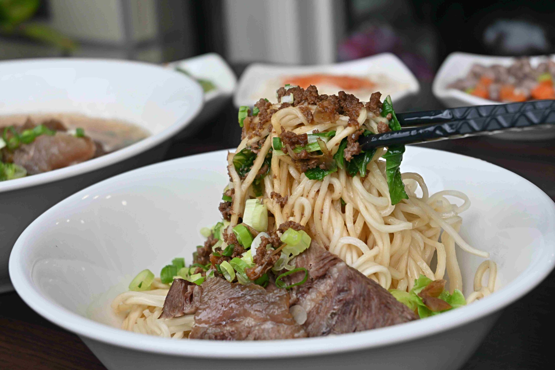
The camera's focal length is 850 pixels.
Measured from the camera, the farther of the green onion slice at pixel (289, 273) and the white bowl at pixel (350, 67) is the white bowl.
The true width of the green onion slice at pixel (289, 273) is 12 millimeters.
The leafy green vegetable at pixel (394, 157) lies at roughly 293 millimeters from the camera.
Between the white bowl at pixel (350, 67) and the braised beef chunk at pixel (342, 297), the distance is 424 millimeters.
